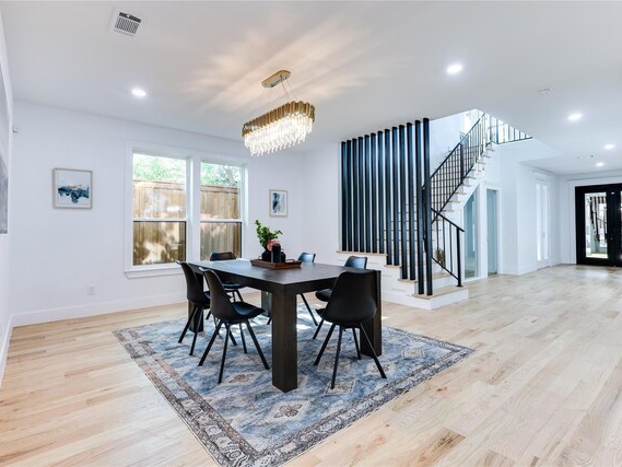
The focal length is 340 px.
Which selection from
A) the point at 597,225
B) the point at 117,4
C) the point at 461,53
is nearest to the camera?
the point at 117,4

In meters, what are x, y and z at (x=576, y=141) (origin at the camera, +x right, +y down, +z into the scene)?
(4.76, -1.65, 6.05)

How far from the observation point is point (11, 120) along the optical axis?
12.2ft

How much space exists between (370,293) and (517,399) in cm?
117

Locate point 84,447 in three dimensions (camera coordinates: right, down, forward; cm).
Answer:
(-121, 115, 180)

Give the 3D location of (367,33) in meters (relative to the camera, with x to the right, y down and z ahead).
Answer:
(0.45, -1.59, 2.69)

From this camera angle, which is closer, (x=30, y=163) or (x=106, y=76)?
(x=106, y=76)

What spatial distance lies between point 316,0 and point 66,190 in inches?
154

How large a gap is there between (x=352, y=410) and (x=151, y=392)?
143 cm

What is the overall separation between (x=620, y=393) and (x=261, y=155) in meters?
5.46

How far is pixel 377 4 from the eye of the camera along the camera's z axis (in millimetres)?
2364

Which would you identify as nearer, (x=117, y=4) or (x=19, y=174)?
(x=117, y=4)

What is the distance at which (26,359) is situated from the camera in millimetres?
3019

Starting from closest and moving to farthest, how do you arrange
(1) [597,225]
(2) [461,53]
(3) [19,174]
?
1. (2) [461,53]
2. (3) [19,174]
3. (1) [597,225]

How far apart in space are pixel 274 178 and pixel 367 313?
435 cm

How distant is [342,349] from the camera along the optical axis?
10.4 ft

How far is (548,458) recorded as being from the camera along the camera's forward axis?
168 cm

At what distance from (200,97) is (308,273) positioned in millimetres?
2559

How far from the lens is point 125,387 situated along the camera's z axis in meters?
2.47

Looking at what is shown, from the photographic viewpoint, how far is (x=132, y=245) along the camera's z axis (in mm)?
4894

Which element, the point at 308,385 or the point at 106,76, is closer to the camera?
the point at 308,385

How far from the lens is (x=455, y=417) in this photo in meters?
2.04

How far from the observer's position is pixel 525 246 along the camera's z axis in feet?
27.1
